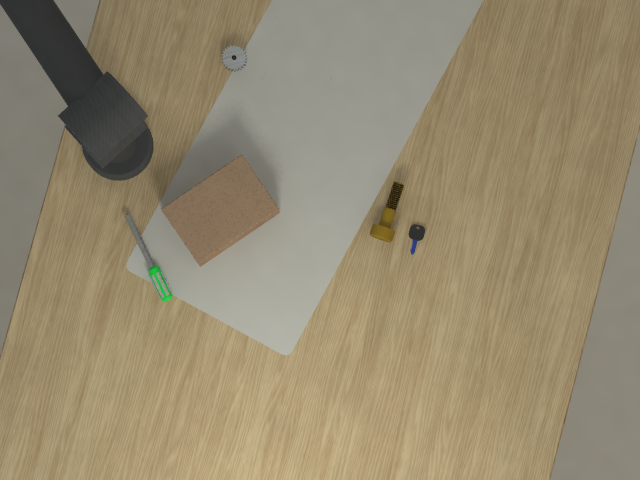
Prompt: How distant is the gear at (230, 55) from the screwdriver at (153, 269)? Reply in plain English.
Response: It comes to 1 ft.

Prompt: What depth would a depth sensor at the camera report for the spot at (204, 257)? Reply in plain English.
Response: Roughly 9 ft.

Prompt: Length of the straight line joining the spot at (345, 468) and the spot at (74, 38)? Reply in plain English.
Response: I'd say 2 ft.

